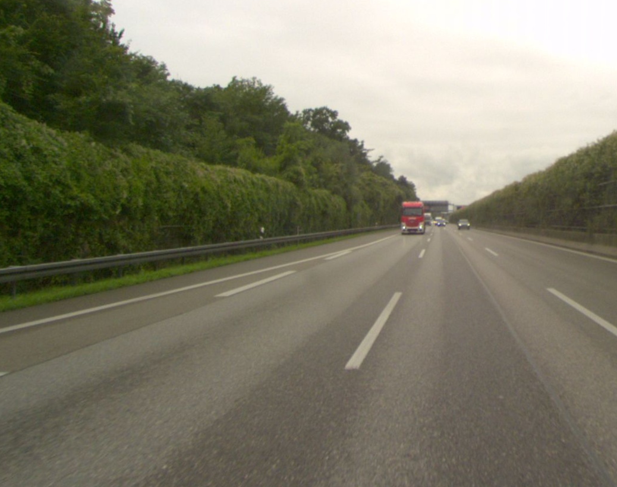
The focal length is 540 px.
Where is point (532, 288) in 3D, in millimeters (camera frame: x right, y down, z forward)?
(5284, 1082, 11899)

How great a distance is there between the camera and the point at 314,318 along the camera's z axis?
32.6 feet

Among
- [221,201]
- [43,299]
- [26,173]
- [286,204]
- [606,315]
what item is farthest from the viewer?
[286,204]

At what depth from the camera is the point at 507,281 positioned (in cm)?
1344

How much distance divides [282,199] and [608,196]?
21848 mm

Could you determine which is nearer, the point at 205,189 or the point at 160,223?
the point at 160,223

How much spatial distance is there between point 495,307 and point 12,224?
40.4 ft

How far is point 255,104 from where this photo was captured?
63580 millimetres

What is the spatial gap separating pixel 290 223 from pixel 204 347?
32.3 m

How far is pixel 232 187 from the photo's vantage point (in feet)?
95.5

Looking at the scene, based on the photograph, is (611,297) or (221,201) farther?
(221,201)

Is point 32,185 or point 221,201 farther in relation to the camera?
point 221,201

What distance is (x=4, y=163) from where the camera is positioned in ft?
50.1

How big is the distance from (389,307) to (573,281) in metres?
5.51

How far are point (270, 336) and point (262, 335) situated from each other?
0.87 feet

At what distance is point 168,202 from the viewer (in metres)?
22.3

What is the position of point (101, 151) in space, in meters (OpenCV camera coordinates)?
(-6.17, -2.99, 19.47)

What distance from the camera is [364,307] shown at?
10727 mm

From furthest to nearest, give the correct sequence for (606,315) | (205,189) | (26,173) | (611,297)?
(205,189) → (26,173) → (611,297) → (606,315)

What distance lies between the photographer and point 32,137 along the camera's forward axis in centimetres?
1650

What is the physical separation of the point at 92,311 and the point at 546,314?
30.3 ft

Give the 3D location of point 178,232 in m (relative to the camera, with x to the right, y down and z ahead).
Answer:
(-5.09, -0.51, 25.36)

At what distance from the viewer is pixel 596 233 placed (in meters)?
21.6
